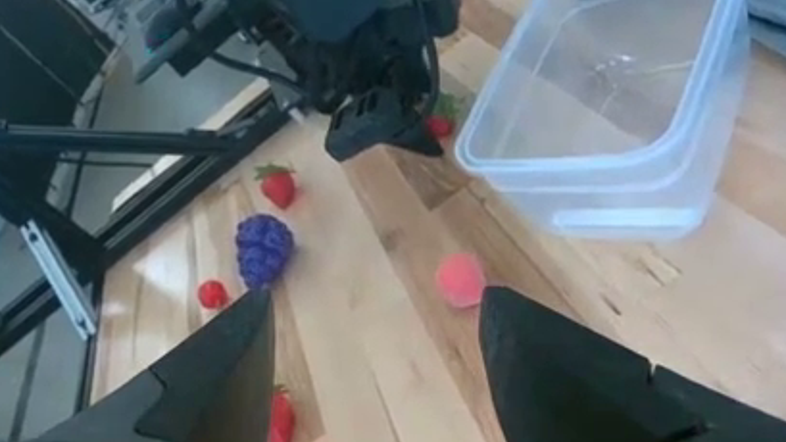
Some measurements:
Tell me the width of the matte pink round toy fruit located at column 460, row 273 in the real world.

2.9 cm.

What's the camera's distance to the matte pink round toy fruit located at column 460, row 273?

37.8 cm.

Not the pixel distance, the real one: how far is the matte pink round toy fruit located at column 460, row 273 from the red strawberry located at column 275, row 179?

25.7 cm.

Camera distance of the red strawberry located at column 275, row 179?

59.1 cm.

